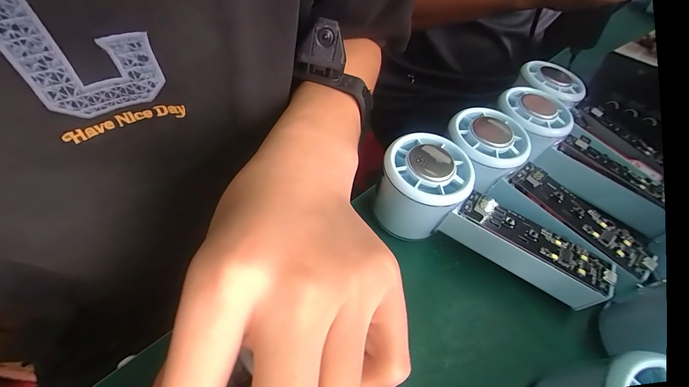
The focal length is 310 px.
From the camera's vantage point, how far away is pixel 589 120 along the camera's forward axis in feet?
0.96

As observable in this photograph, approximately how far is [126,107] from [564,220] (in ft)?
0.92

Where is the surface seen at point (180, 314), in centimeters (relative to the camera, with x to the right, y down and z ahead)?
(-5.2, 3.8, 9.9)

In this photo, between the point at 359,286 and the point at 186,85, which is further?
the point at 186,85

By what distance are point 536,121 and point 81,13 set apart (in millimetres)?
283

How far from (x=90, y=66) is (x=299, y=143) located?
0.357ft

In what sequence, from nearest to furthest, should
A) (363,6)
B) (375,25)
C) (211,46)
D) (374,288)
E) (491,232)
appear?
(374,288)
(211,46)
(491,232)
(363,6)
(375,25)

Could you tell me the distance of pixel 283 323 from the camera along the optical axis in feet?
0.33

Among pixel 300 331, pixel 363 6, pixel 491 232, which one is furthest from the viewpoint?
pixel 363 6

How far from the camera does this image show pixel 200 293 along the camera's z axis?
97mm

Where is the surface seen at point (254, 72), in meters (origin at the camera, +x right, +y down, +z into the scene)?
(-0.057, -0.076, 0.198)

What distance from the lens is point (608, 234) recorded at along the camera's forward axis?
0.20 m

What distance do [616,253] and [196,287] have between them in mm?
237

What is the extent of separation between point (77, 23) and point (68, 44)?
0.01 meters

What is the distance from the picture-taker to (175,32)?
16.3 cm

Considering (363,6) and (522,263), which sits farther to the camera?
(363,6)

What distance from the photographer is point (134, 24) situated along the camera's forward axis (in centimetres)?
15.2

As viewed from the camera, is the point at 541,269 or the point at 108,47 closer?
the point at 108,47

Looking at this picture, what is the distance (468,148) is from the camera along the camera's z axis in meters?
0.21

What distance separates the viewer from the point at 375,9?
26.9 centimetres

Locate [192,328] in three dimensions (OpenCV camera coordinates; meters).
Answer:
(-0.047, 0.042, 0.097)

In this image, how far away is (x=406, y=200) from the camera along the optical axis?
0.19 metres
